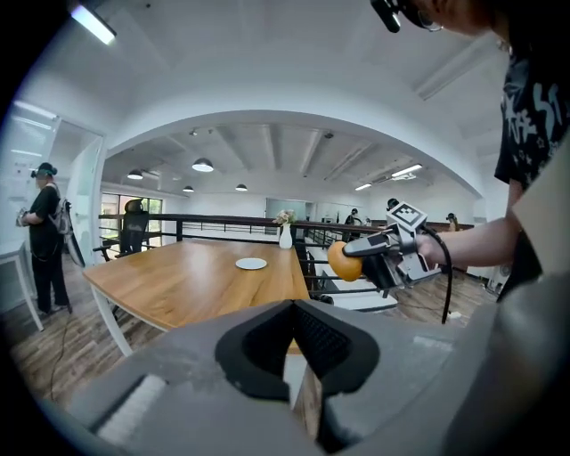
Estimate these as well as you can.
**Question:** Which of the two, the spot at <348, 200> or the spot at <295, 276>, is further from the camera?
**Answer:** The spot at <348, 200>.

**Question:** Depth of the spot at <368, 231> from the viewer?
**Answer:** 48.5 inches.

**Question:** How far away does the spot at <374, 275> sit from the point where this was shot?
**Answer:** 9.9 inches.

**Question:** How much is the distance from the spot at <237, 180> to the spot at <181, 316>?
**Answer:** 246.1 inches.

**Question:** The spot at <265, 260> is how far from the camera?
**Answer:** 29.7 inches.

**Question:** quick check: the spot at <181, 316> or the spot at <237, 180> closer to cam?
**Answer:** The spot at <181, 316>.

